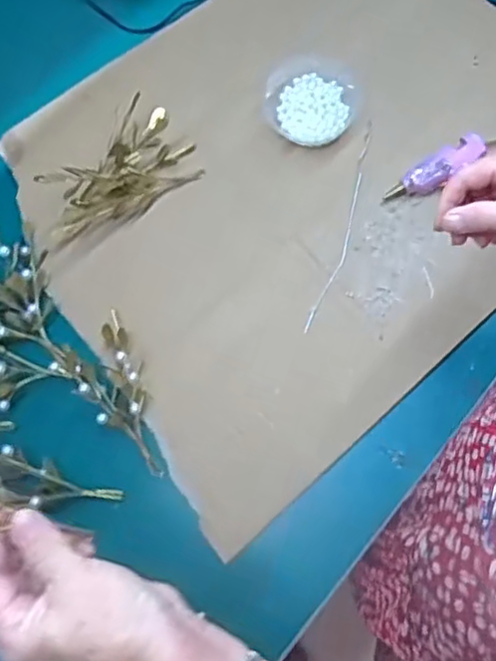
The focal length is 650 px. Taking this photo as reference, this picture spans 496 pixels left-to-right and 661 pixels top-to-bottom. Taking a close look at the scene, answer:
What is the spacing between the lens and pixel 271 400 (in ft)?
2.216

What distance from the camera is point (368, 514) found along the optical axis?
0.647 metres

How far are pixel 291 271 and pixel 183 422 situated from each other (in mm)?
183

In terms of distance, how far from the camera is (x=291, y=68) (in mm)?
707

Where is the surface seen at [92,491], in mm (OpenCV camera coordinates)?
(-139, 143, 659)

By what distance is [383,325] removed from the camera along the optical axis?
25.96 inches

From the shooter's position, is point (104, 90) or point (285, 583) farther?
point (104, 90)

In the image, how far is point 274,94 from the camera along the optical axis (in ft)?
2.335

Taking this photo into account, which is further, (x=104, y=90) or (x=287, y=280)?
(x=104, y=90)

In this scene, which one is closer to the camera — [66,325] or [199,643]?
[199,643]

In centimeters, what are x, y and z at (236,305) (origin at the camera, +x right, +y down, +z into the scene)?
(-1.0, -2.9, 68.2)

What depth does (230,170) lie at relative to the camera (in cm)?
70.8

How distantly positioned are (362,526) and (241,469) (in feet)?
0.419

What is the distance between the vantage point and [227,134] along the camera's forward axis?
2.362 feet

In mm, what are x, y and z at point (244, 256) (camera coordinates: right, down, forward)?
(-2, -80, 679)

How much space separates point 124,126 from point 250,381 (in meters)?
0.310

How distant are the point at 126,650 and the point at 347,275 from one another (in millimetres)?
399

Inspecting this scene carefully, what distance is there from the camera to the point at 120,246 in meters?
0.693

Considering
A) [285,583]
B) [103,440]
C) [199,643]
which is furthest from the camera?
[103,440]

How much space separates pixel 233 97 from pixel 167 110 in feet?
0.250

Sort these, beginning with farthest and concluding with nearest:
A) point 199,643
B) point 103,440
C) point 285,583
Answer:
point 103,440 > point 285,583 > point 199,643

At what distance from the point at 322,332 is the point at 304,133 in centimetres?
22.4

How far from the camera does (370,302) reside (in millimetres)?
665
